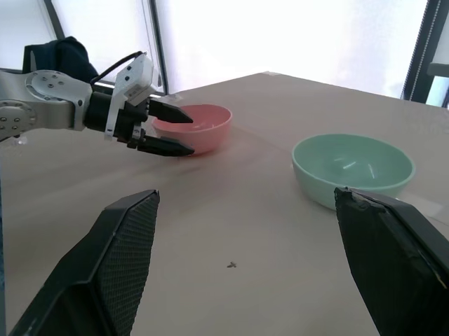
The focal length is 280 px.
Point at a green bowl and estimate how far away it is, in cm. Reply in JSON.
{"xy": [351, 168], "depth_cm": 36.1}
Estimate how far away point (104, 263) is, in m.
0.060
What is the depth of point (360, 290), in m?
0.081
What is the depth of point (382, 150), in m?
0.334
